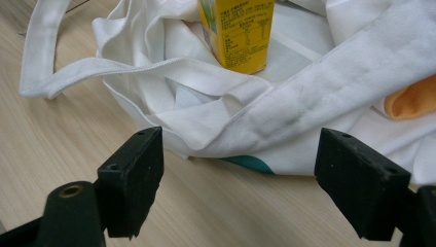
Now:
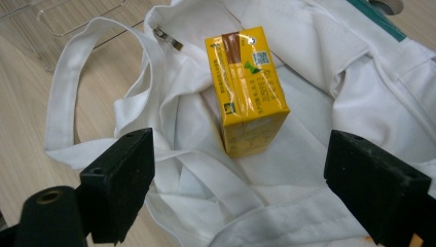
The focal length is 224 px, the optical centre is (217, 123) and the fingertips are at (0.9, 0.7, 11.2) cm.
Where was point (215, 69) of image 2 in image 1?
out of view
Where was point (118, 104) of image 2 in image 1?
[97, 22]
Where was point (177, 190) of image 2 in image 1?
[174, 108]
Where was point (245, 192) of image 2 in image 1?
[250, 79]
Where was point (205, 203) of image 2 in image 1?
[206, 105]
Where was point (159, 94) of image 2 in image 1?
[143, 21]
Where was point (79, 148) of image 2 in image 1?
[58, 75]
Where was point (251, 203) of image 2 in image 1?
[258, 85]
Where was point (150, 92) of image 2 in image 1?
[130, 15]
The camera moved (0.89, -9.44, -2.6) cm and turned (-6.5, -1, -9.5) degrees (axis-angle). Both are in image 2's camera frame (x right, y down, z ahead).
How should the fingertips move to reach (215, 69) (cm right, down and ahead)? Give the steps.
Same point in image 1: out of view, so can't triangulate
Estimated depth ≈ 13.9 cm
Right of the camera = (x − centre x) × depth ÷ focal length = (215 − 217) × 13.9 ÷ 224 = -0.1 cm
Down from the camera = (y − centre y) × depth ÷ focal length = (69 − 123) × 13.9 ÷ 224 = -3.4 cm
Offset = (right, down, depth) − fingertips = (-0.1, -3.4, 13.9) − (0.9, 0.7, 11.2) = (-1.0, -4.1, 2.7) cm
Between the fingers? no
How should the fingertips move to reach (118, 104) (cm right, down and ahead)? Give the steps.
Same point in image 1: (97, 22)
Lens distortion: small
With the camera's turn undone = (97, 22) rotated by (6.5, 1, 9.5) degrees = (116, -29)
Parallax in y = -29 − 104 = -133 px
Pixels from centre = -29 − 123 = -152 px
Depth = (focal length × move down − pixels from centre × move ahead) ÷ parallax = (224 × (-9.44) − (-152) × (-2.6)) ÷ (-133) = (-2114.56 − 395.2) ÷ (-133) = -2509.76 ÷ (-133) = 18.9 cm
Right of the camera = (x − centre x) × depth ÷ focal length = (118 − 217) × 18.9 ÷ 224 = -8.4 cm
Down from the camera = (y − centre y) × depth ÷ focal length = (104 − 123) × 18.9 ÷ 224 = -1.6 cm
Offset = (right, down, depth) − fingertips = (-8.4, -1.6, 18.9) − (0.9, 0.7, 11.2) = (-9.3, -2.3, 7.7) cm
Between the fingers? no
